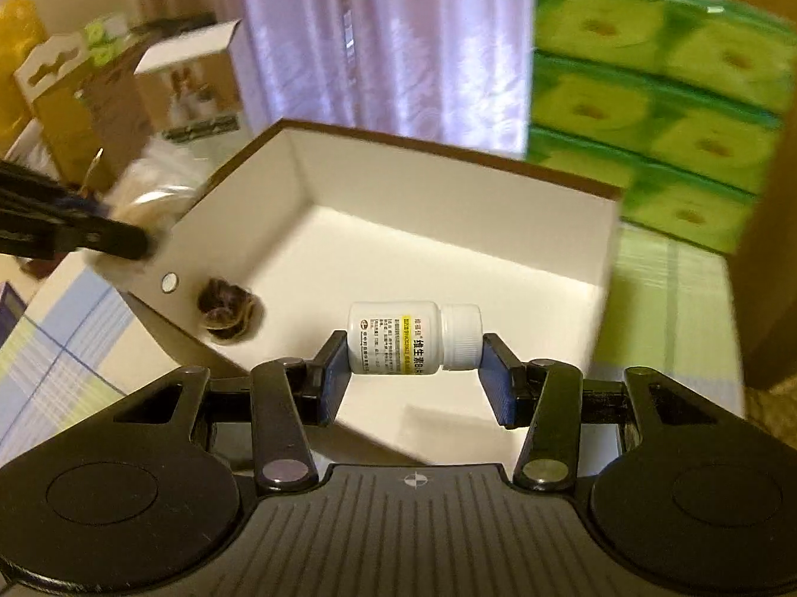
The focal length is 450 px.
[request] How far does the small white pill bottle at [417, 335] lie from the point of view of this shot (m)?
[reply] 0.134 m
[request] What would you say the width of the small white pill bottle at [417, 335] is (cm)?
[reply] 2.3 cm
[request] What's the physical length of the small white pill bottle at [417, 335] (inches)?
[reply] 1.6 in
